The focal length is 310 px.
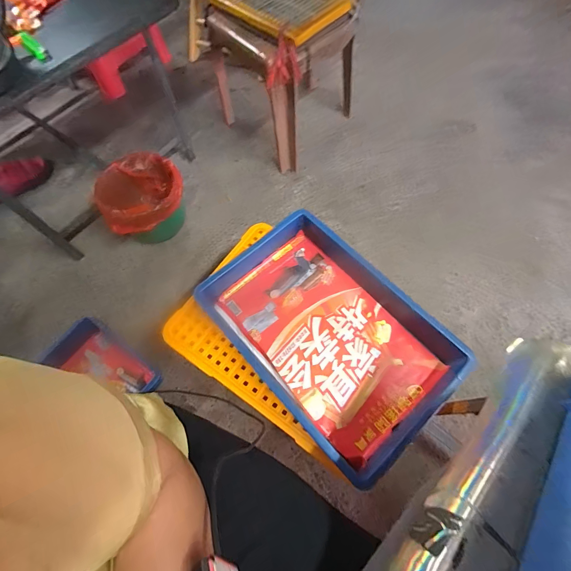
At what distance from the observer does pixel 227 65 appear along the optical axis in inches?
55.17

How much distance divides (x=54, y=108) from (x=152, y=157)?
0.790 metres

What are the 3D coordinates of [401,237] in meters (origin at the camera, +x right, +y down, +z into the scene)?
(0.384, -0.160, 1.022)

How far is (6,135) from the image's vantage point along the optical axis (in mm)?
1226

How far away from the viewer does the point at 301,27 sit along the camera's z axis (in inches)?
30.58

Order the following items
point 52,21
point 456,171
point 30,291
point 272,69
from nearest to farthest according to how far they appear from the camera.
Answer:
point 52,21, point 272,69, point 30,291, point 456,171

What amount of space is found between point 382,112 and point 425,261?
0.688 metres

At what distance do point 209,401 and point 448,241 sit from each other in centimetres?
88.5

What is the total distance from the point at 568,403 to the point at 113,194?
1.047 meters

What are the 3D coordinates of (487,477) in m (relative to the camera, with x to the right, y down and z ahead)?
(0.180, 0.171, 0.276)

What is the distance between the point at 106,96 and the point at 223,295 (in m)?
1.301

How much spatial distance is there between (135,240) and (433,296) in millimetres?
959

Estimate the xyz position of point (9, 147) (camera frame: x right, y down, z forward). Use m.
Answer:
(-1.104, -0.552, 1.239)

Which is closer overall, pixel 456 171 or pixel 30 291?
pixel 30 291

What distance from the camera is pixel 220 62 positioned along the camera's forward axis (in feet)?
4.608

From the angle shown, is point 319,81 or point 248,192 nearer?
point 248,192

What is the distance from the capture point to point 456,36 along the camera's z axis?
60.12 inches

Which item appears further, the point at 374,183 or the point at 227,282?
the point at 374,183

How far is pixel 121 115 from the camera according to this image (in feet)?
4.317

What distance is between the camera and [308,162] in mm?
1155

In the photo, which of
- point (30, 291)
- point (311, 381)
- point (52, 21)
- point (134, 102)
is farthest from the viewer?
point (134, 102)

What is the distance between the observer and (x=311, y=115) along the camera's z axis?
1.246 m

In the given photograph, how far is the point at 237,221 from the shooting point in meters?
1.051
